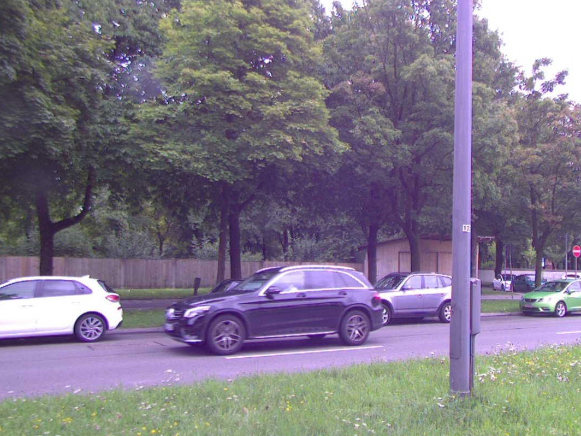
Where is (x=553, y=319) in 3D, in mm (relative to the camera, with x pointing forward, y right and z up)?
(16051, 8236, -3053)

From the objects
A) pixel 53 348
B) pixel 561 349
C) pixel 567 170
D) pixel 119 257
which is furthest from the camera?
pixel 119 257

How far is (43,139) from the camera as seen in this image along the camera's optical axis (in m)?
12.5

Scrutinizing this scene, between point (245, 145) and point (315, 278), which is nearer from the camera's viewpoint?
point (315, 278)

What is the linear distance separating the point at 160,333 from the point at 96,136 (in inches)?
307

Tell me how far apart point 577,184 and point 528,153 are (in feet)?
9.15

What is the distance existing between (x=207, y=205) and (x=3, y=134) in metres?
15.8

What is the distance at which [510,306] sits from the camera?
21566 millimetres

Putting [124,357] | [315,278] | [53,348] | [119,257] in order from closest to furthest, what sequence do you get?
[124,357] → [53,348] → [315,278] → [119,257]

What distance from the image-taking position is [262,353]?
31.4ft

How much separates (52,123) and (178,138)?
155 inches

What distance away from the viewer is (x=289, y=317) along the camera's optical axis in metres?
10.4

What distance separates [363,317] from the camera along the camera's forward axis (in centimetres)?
1140

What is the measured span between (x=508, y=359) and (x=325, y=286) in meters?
4.88

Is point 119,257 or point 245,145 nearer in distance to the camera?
point 245,145

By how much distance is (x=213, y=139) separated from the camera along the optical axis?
50.9 ft

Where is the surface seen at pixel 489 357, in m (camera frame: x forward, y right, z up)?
(7.14, 2.76, -1.85)

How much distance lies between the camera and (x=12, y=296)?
467 inches

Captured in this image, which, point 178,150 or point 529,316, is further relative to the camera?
point 529,316

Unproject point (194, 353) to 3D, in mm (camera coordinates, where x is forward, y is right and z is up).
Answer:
(9410, -1677, -2286)

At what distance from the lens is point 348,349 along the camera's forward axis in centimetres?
991

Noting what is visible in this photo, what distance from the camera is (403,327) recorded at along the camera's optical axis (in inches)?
562

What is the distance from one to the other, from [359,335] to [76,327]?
635 cm
